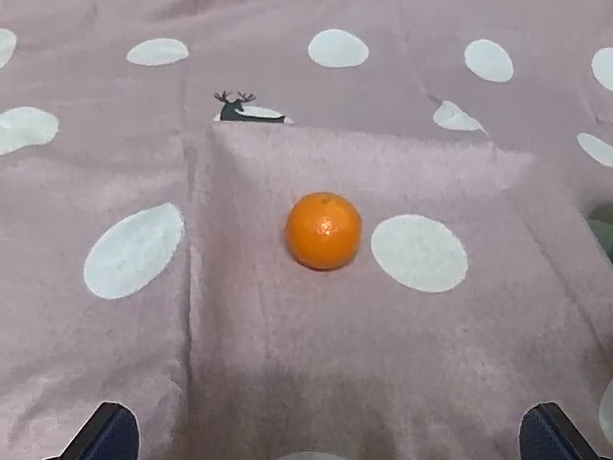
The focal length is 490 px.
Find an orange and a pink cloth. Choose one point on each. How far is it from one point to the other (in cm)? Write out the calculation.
Orange: at (324, 231), depth ≈ 27.6 cm
Pink cloth: at (97, 170), depth ≈ 31.5 cm
Offset across the image ≈ 17.0 cm
Depth offset = 31.5 − 27.6 = 3.9 cm
Straight-line distance = √(offset across the image² + depth offset²) = √(17.0² + 3.9²) = 17.4 cm
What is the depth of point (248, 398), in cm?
23.2
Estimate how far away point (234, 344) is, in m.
0.250
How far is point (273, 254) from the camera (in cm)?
30.1
